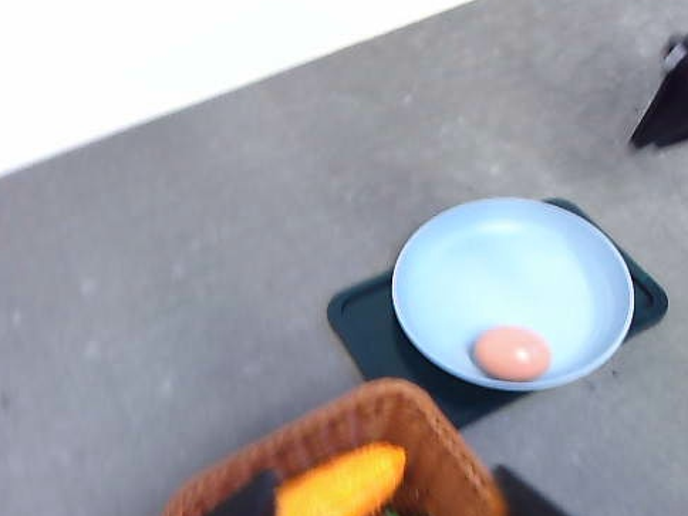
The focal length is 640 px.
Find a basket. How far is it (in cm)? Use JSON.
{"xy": [438, 459], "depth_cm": 45.0}
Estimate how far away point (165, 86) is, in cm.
74.3
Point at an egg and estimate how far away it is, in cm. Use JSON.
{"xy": [512, 353], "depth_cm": 50.6}
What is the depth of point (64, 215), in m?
0.673
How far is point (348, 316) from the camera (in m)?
0.583
